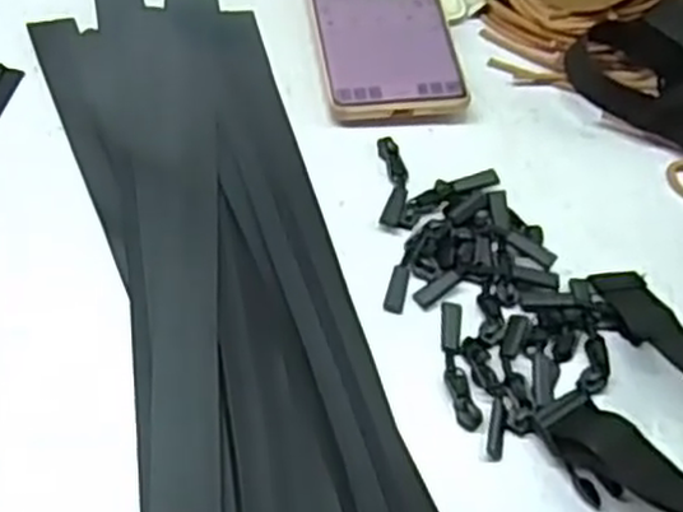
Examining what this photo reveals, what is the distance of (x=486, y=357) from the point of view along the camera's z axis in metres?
0.430

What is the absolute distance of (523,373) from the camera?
0.428 m

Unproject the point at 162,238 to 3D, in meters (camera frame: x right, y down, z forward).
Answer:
(-0.090, -0.008, 0.417)

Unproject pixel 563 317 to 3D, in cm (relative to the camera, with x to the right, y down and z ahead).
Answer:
(9.9, 2.6, 44.5)

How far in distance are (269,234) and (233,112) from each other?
80mm

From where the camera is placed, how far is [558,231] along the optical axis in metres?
0.473

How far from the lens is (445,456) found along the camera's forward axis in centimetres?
40.9

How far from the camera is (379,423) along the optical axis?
40.4cm

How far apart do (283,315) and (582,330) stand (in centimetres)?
14.1

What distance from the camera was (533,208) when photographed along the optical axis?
47.6 centimetres

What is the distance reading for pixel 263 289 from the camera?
0.417 metres

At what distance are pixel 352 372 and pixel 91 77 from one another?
21.6 cm

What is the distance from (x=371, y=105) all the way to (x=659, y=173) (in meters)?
0.154

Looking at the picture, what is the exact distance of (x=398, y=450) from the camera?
1.323 ft

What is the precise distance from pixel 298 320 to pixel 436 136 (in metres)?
0.141

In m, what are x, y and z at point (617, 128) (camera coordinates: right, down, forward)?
(0.145, -0.074, 0.509)

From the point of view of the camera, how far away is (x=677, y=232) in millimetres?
482
